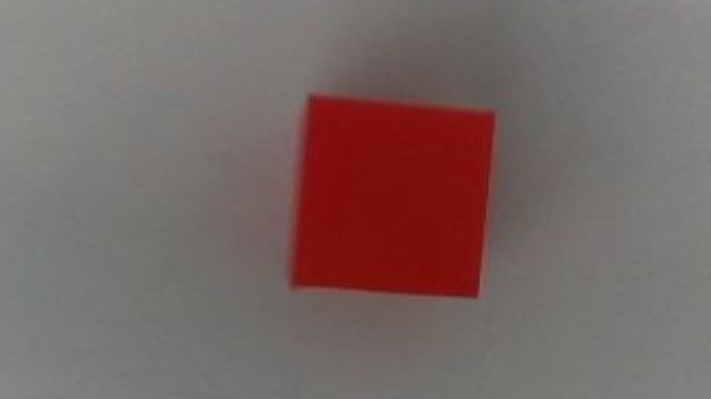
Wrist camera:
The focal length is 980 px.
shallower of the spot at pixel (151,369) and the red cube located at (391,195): the red cube located at (391,195)
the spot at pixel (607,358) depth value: 31 cm
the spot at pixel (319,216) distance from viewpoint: 25 cm
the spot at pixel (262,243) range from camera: 30 cm
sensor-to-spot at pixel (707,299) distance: 32 cm
